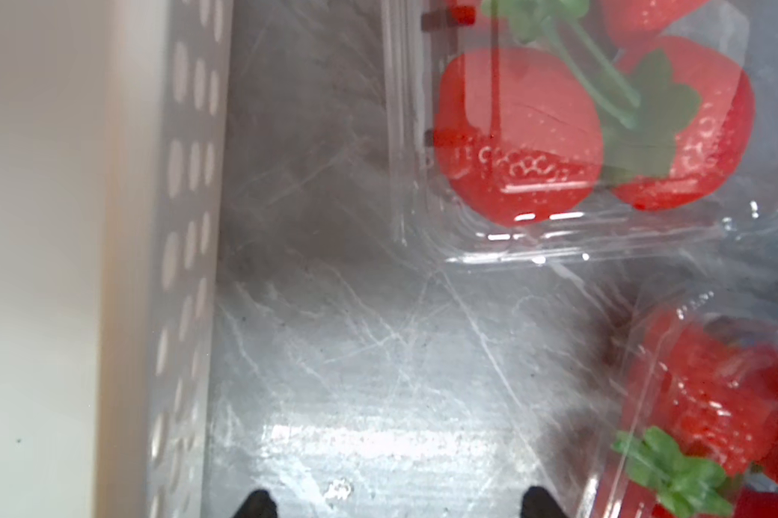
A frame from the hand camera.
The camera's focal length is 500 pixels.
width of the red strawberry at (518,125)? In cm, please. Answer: 3.7cm.
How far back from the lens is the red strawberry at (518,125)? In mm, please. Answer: 108mm.
